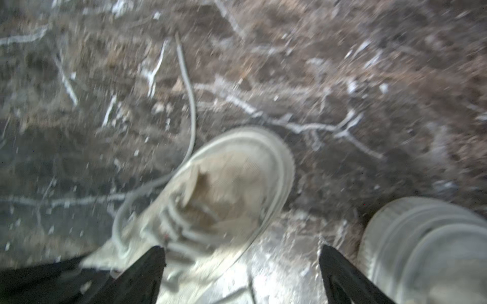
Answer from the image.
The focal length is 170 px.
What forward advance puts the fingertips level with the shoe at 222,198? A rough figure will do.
approx. 0.05 m
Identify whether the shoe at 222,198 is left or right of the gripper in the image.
left
